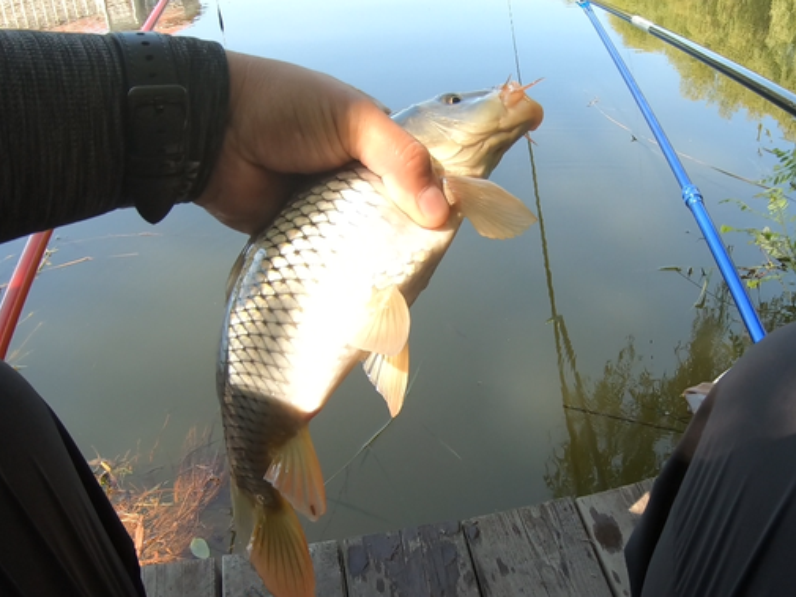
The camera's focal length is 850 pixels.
Looking through the camera, the black wristband at (155,126) is about 31.2cm away.
From the image, the width of the black wristband at (155,126) is estimated at 2.3cm.
